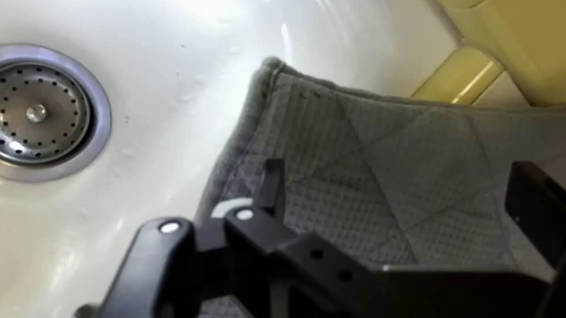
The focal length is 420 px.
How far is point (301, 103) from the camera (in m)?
0.17
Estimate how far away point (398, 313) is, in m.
0.07
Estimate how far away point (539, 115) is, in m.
0.20
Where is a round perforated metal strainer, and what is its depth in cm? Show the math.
Location: (30, 103)
Endpoints: (29, 63), (29, 163)
Size in the image = 163 − 63 = 100 px
True size ≈ 8.2 cm
Depth = focal length × true size / size in the image = 420 × 8.2 / 100 = 34.4 cm
